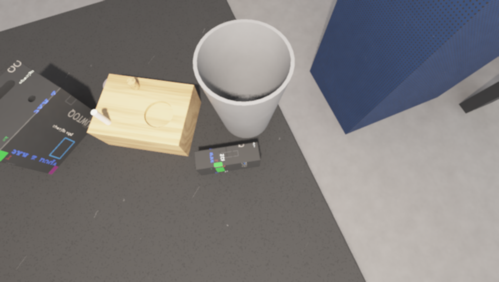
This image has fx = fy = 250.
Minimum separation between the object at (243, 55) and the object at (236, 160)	13 mm
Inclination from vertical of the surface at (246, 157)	89°
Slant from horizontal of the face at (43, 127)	90°
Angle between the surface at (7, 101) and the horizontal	0°
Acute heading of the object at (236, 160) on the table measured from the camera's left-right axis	9°
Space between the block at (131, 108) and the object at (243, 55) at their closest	26 mm
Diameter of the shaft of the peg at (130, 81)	9 mm
